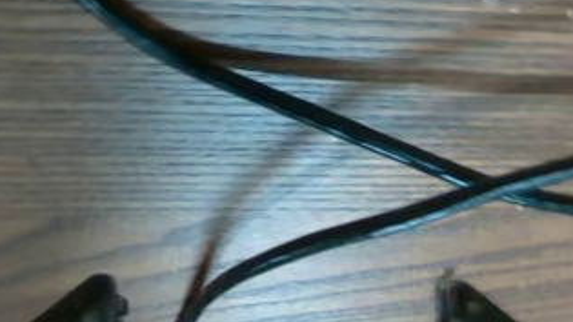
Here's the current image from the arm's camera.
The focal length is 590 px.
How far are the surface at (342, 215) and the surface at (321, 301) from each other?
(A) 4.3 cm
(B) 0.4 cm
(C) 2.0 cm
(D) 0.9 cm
A
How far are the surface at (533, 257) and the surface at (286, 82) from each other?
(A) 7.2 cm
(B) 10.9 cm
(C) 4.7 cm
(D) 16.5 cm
B
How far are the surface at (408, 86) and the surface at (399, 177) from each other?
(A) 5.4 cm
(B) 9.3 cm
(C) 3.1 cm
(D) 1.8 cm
C
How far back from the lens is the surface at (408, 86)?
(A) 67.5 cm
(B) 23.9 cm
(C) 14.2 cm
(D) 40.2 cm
C
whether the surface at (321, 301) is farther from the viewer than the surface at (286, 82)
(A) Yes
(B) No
A
